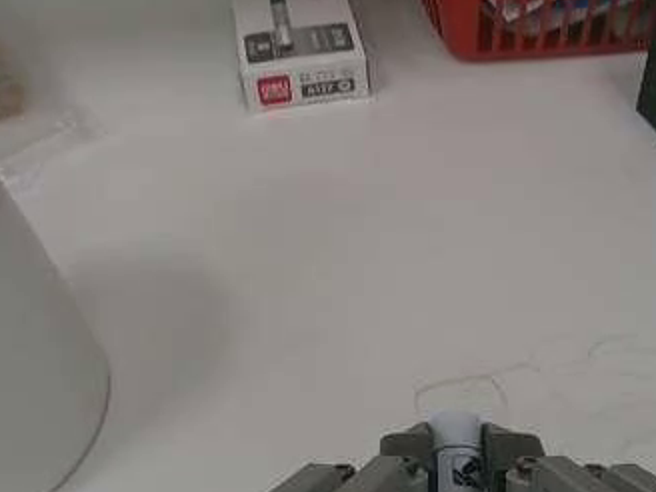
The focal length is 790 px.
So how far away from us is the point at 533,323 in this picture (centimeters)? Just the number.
27.0

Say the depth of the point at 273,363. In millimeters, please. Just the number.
270

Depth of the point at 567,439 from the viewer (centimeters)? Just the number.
23.6

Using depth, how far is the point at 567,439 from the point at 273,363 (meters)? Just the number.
0.101

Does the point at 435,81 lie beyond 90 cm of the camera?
No

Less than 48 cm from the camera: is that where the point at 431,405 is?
Yes

